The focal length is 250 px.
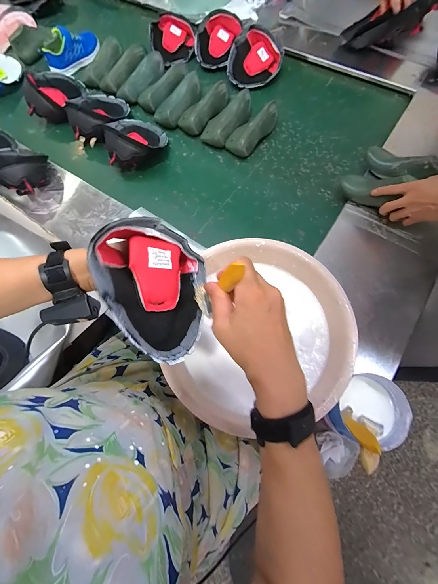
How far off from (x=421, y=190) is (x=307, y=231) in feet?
0.74

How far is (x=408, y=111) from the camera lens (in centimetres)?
80.4

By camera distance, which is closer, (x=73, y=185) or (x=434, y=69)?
(x=73, y=185)

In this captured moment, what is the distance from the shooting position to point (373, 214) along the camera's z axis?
0.61 m

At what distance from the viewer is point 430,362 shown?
523 millimetres

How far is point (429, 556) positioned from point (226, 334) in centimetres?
130.1

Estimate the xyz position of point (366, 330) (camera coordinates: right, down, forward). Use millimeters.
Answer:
(295, 77, 505)

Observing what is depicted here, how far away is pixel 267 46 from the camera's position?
817 millimetres

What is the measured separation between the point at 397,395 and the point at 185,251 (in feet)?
1.29

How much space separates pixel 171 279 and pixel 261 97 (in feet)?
2.72

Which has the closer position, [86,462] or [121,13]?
[86,462]

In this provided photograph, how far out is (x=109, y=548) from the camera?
174 millimetres

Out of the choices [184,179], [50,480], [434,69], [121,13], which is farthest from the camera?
[121,13]

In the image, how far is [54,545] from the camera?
0.17 metres

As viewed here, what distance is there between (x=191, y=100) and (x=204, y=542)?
1.06 m

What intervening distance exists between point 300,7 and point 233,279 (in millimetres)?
1252

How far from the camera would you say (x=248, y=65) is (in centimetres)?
83.8

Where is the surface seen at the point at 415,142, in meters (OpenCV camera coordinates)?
(0.613, -0.466, 0.791)

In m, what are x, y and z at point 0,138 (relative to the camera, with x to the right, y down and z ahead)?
(-0.626, -0.439, 0.724)

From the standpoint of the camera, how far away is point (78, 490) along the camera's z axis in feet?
0.65

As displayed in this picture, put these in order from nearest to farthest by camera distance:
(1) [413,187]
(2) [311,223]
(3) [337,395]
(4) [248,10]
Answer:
(3) [337,395], (1) [413,187], (2) [311,223], (4) [248,10]

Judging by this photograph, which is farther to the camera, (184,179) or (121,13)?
(121,13)

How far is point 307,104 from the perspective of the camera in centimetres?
80.7
